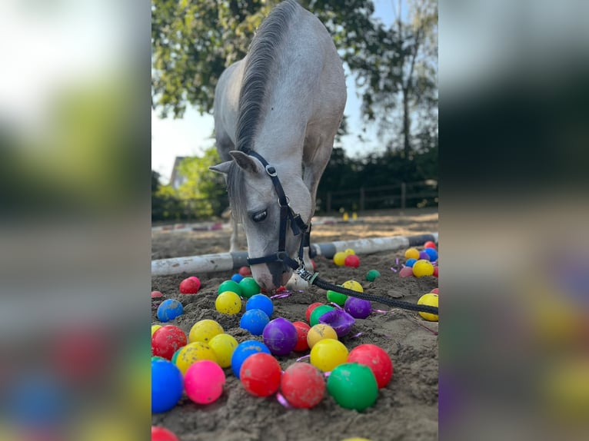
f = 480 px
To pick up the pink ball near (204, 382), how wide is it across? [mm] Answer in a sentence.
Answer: From the image, the width of the pink ball near (204, 382) is estimated at 66mm.
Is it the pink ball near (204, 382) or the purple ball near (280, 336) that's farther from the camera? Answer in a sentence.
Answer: From the camera's viewpoint, the farther of the pink ball near (204, 382) and the purple ball near (280, 336) is the purple ball.
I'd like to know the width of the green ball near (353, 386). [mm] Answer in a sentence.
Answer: The real width of the green ball near (353, 386) is roughly 68mm.
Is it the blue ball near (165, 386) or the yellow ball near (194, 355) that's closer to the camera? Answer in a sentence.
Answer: Looking at the blue ball near (165, 386) and the yellow ball near (194, 355), the camera sits closer to the blue ball.
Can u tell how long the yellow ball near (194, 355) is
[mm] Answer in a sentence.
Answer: The longest side of the yellow ball near (194, 355) is approximately 61mm.
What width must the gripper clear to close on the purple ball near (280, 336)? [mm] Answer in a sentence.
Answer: A grasp on the purple ball near (280, 336) requires a jaw opening of about 69mm.
